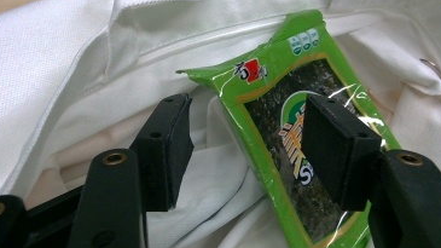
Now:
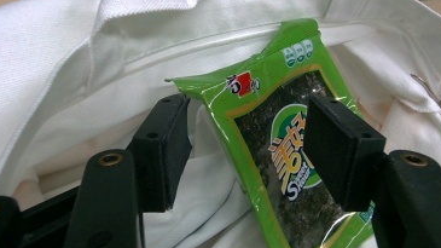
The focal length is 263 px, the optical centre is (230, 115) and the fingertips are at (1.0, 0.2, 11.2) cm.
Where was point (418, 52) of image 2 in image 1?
[426, 36]
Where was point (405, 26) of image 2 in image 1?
[411, 10]
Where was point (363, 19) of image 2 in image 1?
[367, 8]
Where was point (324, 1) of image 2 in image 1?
out of view
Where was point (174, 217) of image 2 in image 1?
[188, 204]
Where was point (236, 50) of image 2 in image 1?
[243, 43]
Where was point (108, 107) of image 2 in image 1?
[124, 96]
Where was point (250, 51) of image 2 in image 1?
[257, 42]
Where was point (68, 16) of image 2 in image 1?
[84, 13]
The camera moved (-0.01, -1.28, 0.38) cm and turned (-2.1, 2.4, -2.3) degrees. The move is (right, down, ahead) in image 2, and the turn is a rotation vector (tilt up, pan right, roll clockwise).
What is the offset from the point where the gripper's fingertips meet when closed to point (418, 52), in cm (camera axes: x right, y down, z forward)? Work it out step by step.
In image 1: (426, 36)
Lens distortion: small
Corrected for the turn = (426, 36) rotated by (2.1, -2.4, 2.3) degrees = (414, 36)
Disparity in y = 36 − 52 = -16 px
Pixels from centre = 36 − 115 = -79 px
Depth = (focal length × move down − pixels from centre × move ahead) / disparity = (263 × (-1.28) − (-79) × 0.38) / (-16) = (-336.64 − (-30.02)) / (-16) = -306.62 / (-16) = 19.2 cm
Right of the camera ≈ 13.9 cm
Down from the camera ≈ -4.6 cm
Offset = (right, down, depth) − fingertips = (13.9, -4.6, 19.2) − (1.0, 0.2, 11.2) = (12.9, -4.8, 8.0) cm
Between the fingers? no
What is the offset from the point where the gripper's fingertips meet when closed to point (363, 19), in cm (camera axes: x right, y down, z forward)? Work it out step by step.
In image 1: (367, 8)
Lens distortion: small
Corrected for the turn = (367, 8) rotated by (2.1, -2.4, 2.3) degrees = (360, 4)
Disparity in y = 4 − 19 = -15 px
Pixels from centre = 4 − 115 = -111 px
Depth = (focal length × move down − pixels from centre × move ahead) / disparity = (263 × (-1.28) − (-111) × 0.38) / (-15) = (-336.64 − (-42.18)) / (-15) = -294.46 / (-15) = 19.6 cm
Right of the camera = (x − centre x) × depth / focal length = (363 − 230) × 19.6 / 263 = 9.9 cm
Down from the camera = (y − centre y) × depth / focal length = (19 − 115) × 19.6 / 263 = -7.2 cm
Offset = (right, down, depth) − fingertips = (9.9, -7.2, 19.6) − (1.0, 0.2, 11.2) = (8.9, -7.4, 8.4) cm
Between the fingers? no
